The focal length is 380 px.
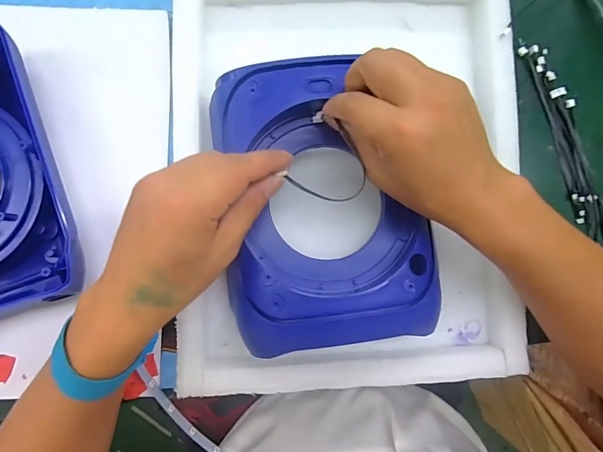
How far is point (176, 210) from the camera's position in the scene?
0.21m

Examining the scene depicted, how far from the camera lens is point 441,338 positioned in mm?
331

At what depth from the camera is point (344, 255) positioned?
1.019 feet

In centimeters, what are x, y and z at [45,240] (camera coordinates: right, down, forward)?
(-21.4, 1.2, 31.3)

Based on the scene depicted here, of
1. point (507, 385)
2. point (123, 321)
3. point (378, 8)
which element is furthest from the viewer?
point (507, 385)

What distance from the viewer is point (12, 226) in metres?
0.29

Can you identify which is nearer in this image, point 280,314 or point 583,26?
point 280,314

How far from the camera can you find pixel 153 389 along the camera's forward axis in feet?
1.05

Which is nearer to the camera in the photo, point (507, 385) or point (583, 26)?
point (583, 26)

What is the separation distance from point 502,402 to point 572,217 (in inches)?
27.62

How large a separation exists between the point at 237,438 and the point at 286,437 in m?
0.06

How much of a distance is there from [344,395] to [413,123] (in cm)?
30.9

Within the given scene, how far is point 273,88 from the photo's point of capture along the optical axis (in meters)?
0.28

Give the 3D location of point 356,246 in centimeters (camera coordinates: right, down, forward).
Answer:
(4.6, 1.7, 31.3)

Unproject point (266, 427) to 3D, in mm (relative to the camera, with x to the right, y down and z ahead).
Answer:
(-37, 208, 387)

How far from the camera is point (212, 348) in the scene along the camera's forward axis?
314 millimetres

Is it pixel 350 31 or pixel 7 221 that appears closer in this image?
pixel 7 221

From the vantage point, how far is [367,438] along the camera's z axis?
0.36 metres

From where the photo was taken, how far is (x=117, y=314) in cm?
22.5

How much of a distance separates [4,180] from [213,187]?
0.650 feet

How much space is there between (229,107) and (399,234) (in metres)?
0.17

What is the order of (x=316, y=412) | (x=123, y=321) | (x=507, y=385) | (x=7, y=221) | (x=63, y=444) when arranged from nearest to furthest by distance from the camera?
(x=123, y=321), (x=63, y=444), (x=7, y=221), (x=316, y=412), (x=507, y=385)

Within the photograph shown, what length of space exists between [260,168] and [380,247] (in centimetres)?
13.0
